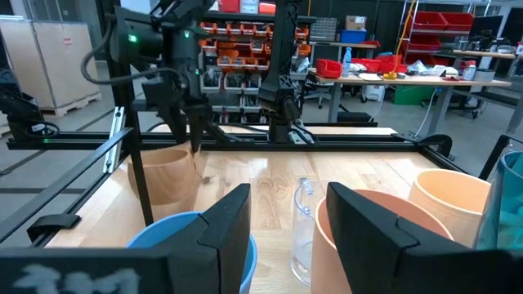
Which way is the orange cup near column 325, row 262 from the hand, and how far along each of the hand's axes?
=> You'd move 0.025 m to the right, 0.055 m down and 0.019 m forward.
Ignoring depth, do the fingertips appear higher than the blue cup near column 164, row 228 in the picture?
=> Yes.
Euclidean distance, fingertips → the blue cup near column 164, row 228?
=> That's about 0.114 m.
